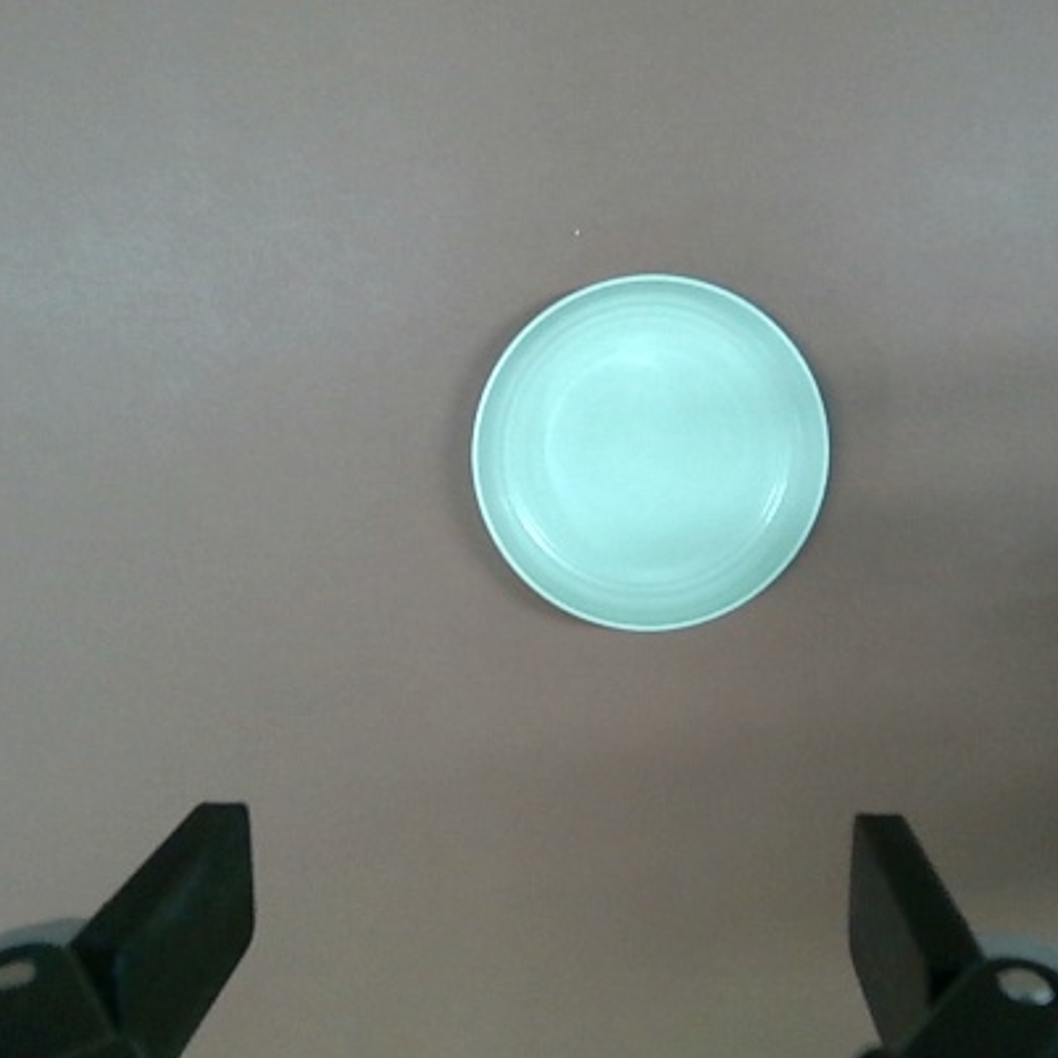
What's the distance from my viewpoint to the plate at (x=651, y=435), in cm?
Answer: 54.1
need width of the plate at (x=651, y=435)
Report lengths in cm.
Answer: 18.6
